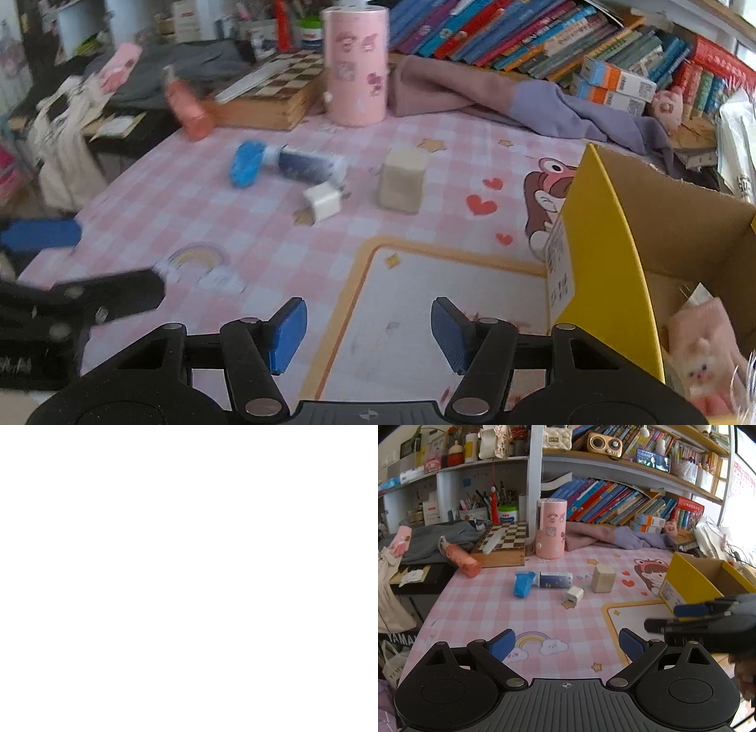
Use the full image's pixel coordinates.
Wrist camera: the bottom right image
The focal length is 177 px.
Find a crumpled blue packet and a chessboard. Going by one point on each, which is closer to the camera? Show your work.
Crumpled blue packet: pixel (523, 583), depth ~ 34.1 cm
Chessboard: pixel (503, 541), depth ~ 46.4 cm
Compare the depths: 34.1 < 46.4
Closer: crumpled blue packet
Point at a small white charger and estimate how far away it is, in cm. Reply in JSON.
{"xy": [574, 595], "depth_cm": 33.1}
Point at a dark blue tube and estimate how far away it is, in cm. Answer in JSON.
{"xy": [555, 580], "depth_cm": 36.8}
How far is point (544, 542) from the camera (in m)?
0.461
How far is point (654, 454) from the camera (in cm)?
48.7
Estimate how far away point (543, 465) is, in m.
0.692
